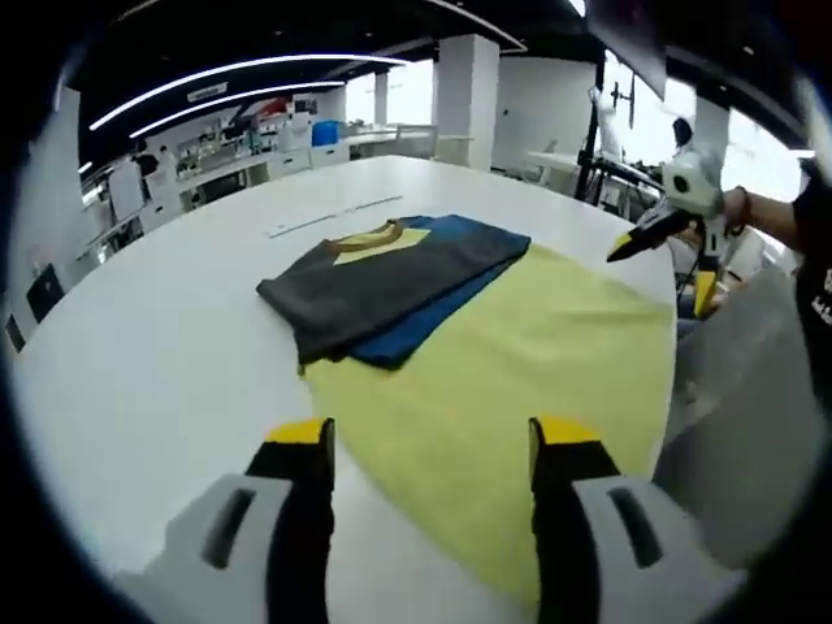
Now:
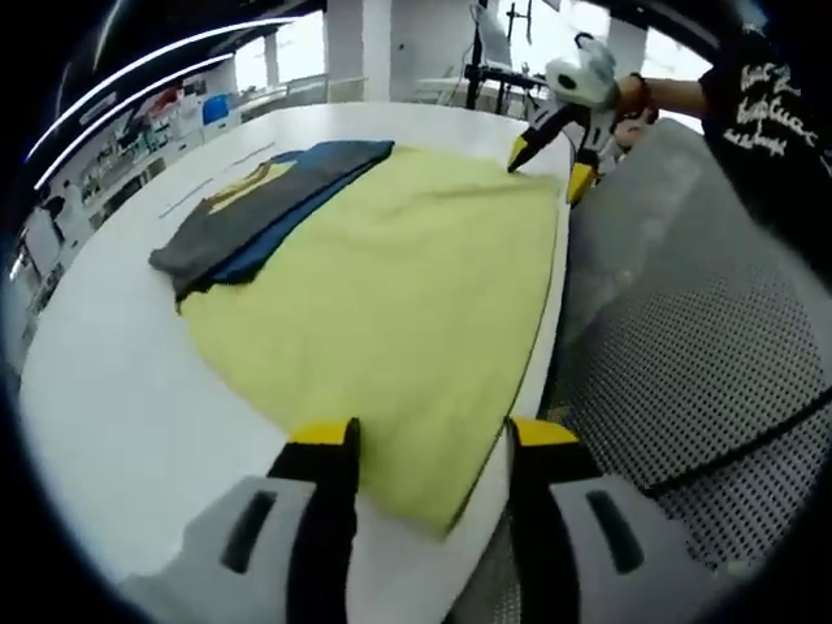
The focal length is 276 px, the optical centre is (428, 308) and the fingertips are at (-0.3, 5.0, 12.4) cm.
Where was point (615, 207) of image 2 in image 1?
[719, 341]
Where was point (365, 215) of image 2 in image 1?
[513, 327]
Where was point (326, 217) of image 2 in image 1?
[475, 318]
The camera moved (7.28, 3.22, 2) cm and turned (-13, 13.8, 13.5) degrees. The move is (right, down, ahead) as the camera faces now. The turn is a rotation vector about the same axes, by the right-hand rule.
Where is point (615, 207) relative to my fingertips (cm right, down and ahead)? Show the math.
Match in image 1: (719, 341)
Lens distortion: too large to triangulate
Depth by eye ≈ 19.2 cm
Right of the camera ≈ 16.7 cm
Down from the camera ≈ -9.0 cm
Offset = (right, down, depth) − fingertips = (16.7, -9.0, 19.2) − (-0.3, 5.0, 12.4) = (17.0, -14.0, 6.8) cm
Between the fingers? no
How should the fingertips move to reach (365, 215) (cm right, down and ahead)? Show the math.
Match in image 1: (513, 327)
Lens distortion: too large to triangulate
Depth by eye ≈ 23.7 cm
Right of the camera ≈ -5.7 cm
Down from the camera ≈ -8.5 cm
Offset = (right, down, depth) − fingertips = (-5.7, -8.5, 23.7) − (-0.3, 5.0, 12.4) = (-5.4, -13.5, 11.3) cm
Between the fingers? no
